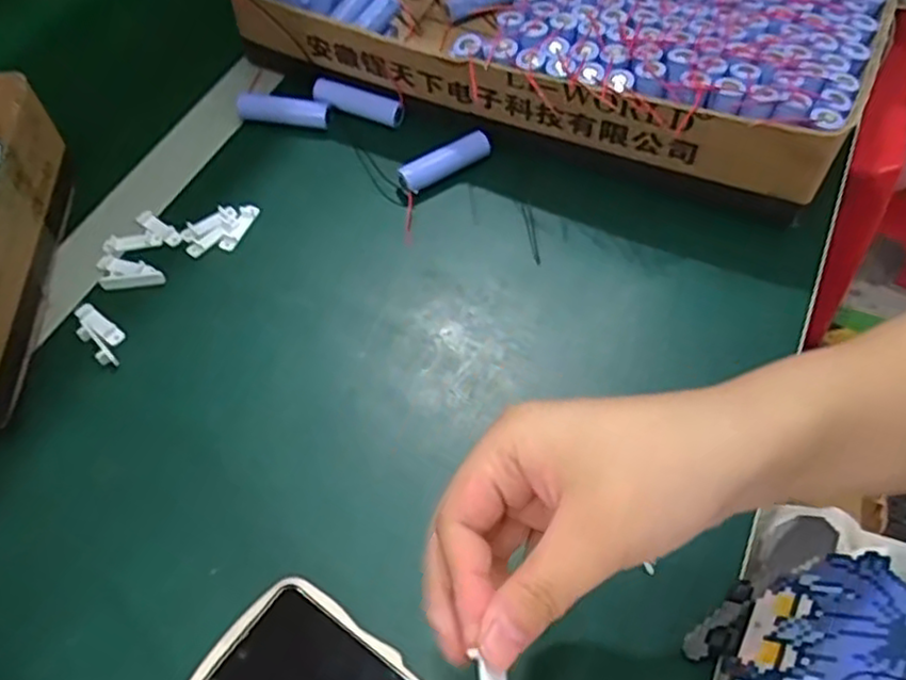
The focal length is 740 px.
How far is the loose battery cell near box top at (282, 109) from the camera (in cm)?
52.4
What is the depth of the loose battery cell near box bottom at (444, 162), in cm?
49.5
